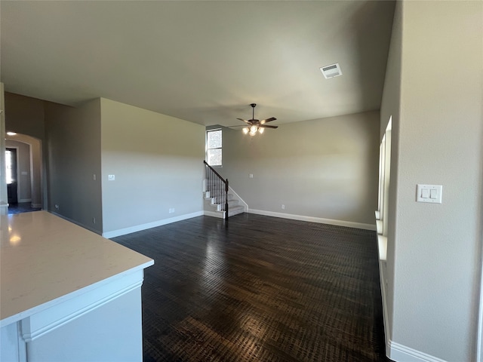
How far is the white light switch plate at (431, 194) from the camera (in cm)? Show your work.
Edges: (416, 193), (442, 193)
Physical span ≈ 17.7 cm
Span in pixels = 442 − 416 = 26 px
Focal length ≈ 220 px
Distance = focal length × physical span / span in pixels = 220 × 17.7 / 26 = 149.8 cm
